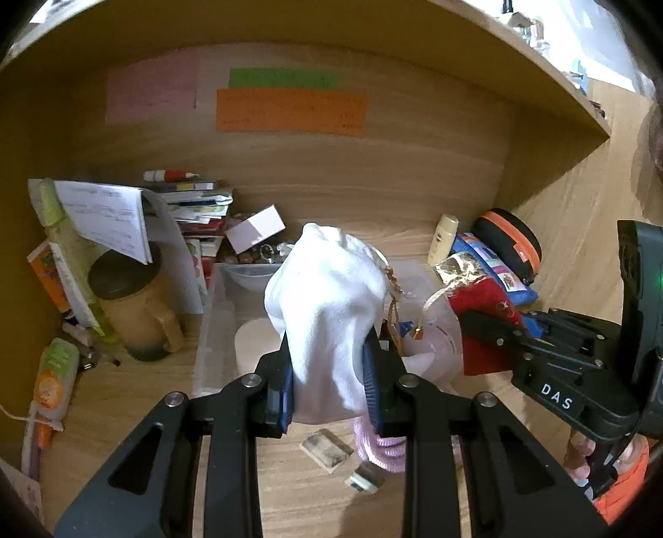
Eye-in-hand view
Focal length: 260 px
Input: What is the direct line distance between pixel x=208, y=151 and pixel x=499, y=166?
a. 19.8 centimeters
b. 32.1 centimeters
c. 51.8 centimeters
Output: c
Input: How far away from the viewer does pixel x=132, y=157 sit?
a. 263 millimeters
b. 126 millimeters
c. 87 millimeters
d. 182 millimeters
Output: a
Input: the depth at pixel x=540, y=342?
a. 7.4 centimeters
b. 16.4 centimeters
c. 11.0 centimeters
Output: c
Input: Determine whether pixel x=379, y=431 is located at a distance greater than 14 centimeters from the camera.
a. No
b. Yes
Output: a
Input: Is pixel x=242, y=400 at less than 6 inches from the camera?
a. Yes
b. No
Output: a
